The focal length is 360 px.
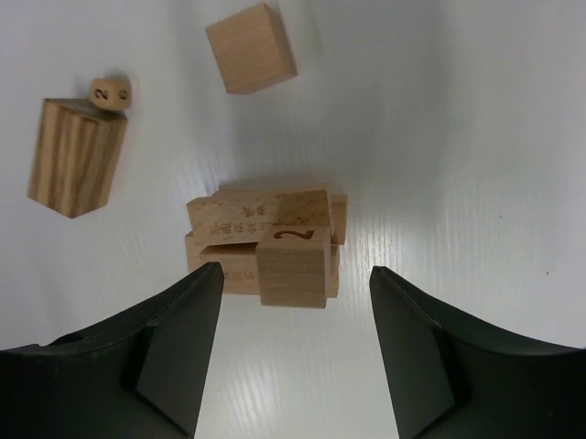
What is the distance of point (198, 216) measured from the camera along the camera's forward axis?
18.9 centimetres

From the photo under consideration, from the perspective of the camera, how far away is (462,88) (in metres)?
0.174

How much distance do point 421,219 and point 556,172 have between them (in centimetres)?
6.9

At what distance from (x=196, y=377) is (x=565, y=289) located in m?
0.198

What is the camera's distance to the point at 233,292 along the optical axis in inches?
7.88

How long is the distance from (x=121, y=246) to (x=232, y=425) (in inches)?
6.21

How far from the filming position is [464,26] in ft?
0.545

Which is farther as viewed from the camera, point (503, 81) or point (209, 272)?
point (503, 81)

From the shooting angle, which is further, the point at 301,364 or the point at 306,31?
the point at 301,364

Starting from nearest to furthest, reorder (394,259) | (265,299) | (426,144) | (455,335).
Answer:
(455,335), (265,299), (426,144), (394,259)

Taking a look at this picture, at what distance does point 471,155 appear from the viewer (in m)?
0.183

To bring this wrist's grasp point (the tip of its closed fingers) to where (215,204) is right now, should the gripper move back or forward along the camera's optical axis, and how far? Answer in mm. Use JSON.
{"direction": "forward", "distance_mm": 37}

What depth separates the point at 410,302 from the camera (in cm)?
10.0

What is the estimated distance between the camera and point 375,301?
0.139 meters

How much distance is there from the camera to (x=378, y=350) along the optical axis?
229 millimetres

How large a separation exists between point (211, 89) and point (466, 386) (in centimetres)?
18.3

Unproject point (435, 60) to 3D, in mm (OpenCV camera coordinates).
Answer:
(66, -79, 173)

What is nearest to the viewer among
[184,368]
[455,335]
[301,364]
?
[455,335]

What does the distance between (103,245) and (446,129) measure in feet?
0.731

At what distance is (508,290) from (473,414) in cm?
16.5

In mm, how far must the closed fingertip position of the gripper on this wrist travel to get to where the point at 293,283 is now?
11

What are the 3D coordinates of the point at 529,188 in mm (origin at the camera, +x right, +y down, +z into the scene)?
(118, -18, 184)

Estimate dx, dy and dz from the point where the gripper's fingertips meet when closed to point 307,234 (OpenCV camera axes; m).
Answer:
(0.006, -0.017, 0.020)

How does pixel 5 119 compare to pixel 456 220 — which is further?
pixel 5 119

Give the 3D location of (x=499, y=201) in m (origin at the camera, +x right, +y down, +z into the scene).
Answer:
(0.105, -0.012, 0.188)

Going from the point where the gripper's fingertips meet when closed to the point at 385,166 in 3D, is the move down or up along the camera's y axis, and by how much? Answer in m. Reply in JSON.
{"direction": "up", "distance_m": 0.052}

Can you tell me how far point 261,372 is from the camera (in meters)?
0.251
